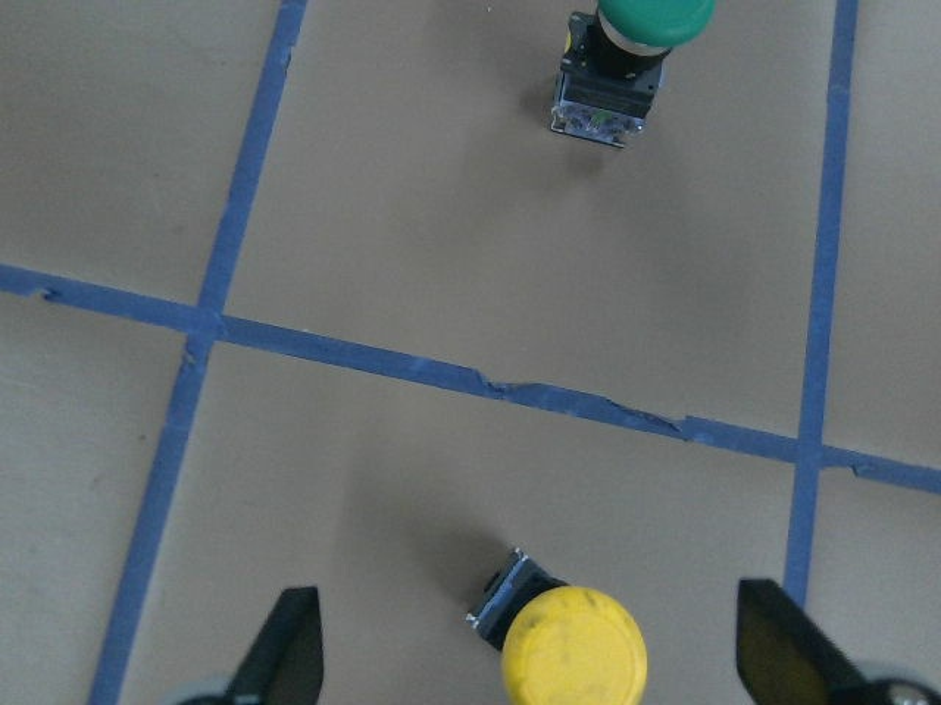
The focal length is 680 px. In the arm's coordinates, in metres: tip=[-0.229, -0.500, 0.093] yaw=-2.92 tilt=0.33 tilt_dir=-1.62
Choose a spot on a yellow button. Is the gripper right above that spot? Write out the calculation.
Yellow button: at (574, 666)
Where the gripper would land: (486, 569)
Error right in the picture: about 0.017 m
Error up in the picture: about -0.020 m
Picture right, in the arm's axes = (cos(yaw), sin(yaw)) = (cos(-2.92), sin(-2.92)) = (-0.976, -0.220)
Picture up, in the arm's axes = (-sin(yaw), cos(yaw)) = (0.220, -0.976)
Move = error right * picture right + error up * picture up = 0.017 * (-0.976, -0.220) + (-0.020) * (0.220, -0.976) = (-0.021, 0.016) m
Target = tip + move = (-0.229, -0.500) + (-0.021, 0.016) = (-0.250, -0.484) m
Distance to move = sqrt((-0.021)^2 + 0.016^2) = 0.026 m
Lined up (within 0.02 m)? 0.026 >= 0.02, so no
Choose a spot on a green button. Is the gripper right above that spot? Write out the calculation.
Green button: at (632, 44)
Where the gripper would land: (486, 569)
Error right in the picture: about 0.043 m
Error up in the picture: about 0.166 m
Picture right, in the arm's axes = (cos(yaw), sin(yaw)) = (cos(-2.92), sin(-2.92)) = (-0.976, -0.220)
Picture up, in the arm's axes = (-sin(yaw), cos(yaw)) = (0.220, -0.976)
Move = error right * picture right + error up * picture up = 0.043 * (-0.976, -0.220) + 0.166 * (0.220, -0.976) = (-0.005, -0.171) m
Target = tip + move = (-0.229, -0.500) + (-0.005, -0.171) = (-0.234, -0.671) m
Distance to move = sqrt((-0.005)^2 + (-0.171)^2) = 0.171 m
Lined up (within 0.02 m)? 0.171 >= 0.02, so no
